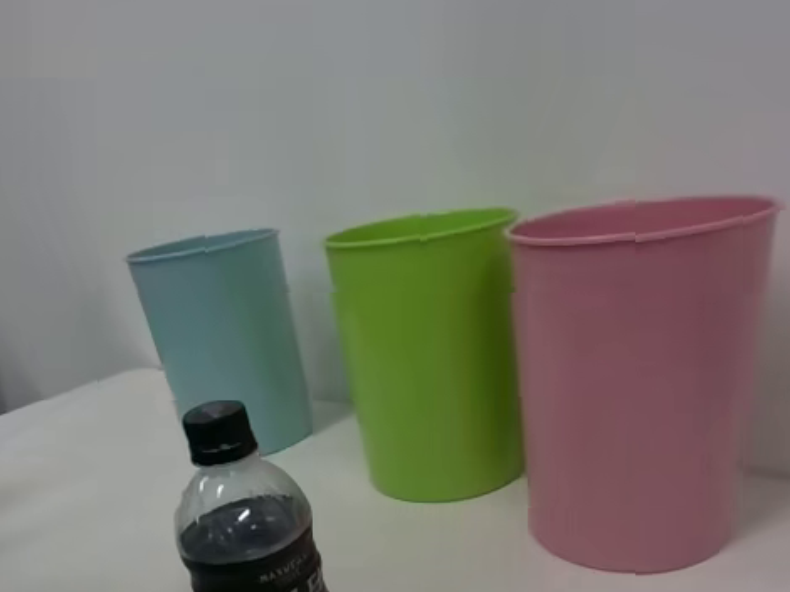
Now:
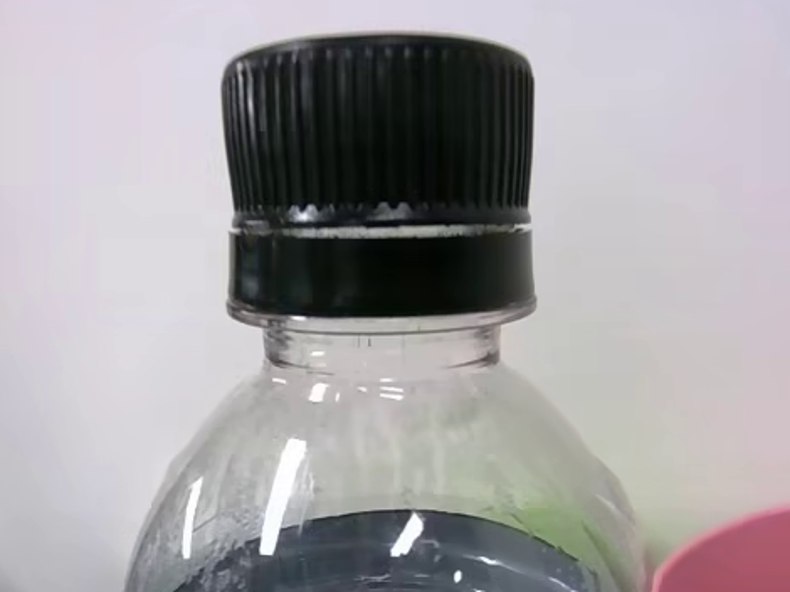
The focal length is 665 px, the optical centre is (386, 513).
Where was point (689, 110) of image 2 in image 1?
out of view
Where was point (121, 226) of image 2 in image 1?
out of view
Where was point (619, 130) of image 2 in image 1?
out of view
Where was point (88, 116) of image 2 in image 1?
out of view
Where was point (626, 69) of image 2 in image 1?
out of view
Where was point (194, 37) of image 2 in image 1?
out of view
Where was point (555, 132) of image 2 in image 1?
out of view
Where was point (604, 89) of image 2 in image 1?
out of view
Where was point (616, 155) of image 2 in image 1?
out of view
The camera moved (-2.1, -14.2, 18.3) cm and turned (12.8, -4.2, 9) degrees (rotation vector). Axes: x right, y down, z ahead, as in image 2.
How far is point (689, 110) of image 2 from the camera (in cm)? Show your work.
In image 1: out of view, so can't triangulate
Depth by eye: about 33.1 cm
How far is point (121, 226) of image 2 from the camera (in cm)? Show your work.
In image 1: out of view, so can't triangulate
Depth by eye: about 65.6 cm
